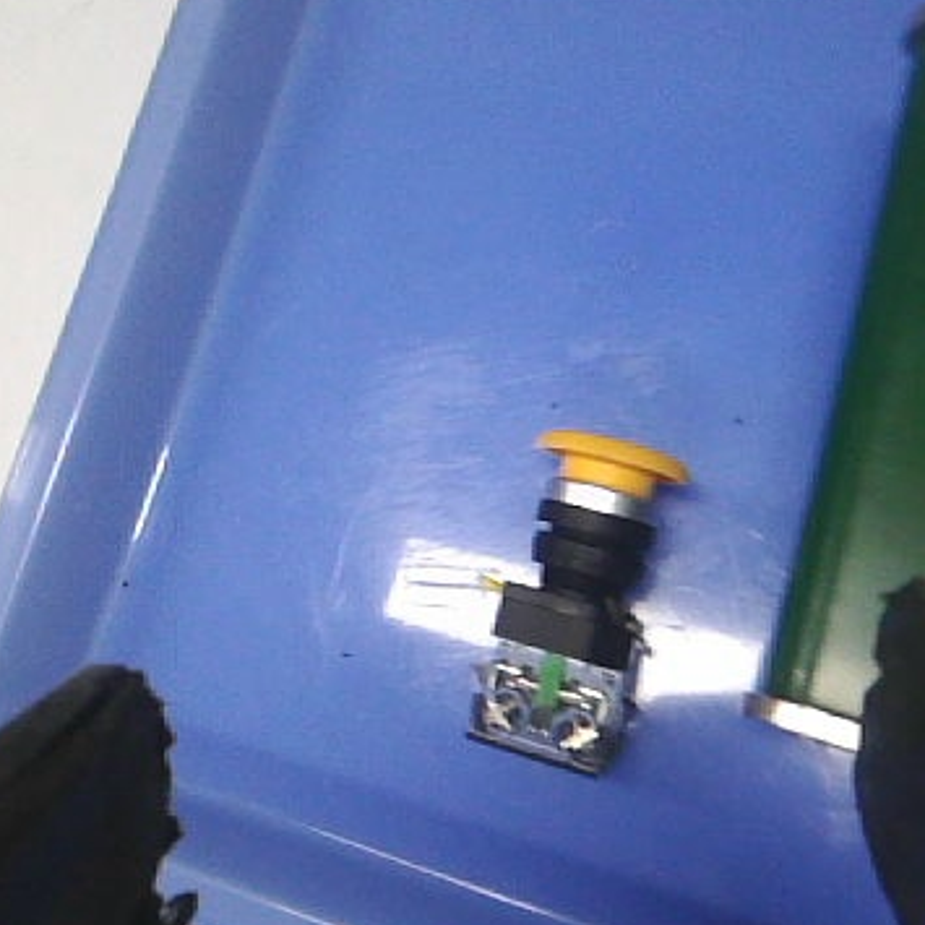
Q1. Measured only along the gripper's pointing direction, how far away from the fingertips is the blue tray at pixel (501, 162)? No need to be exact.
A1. 0.26 metres

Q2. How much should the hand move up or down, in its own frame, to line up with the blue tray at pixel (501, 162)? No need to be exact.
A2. up by 0.02 metres

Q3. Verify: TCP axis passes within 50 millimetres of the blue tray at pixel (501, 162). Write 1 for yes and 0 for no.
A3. 1

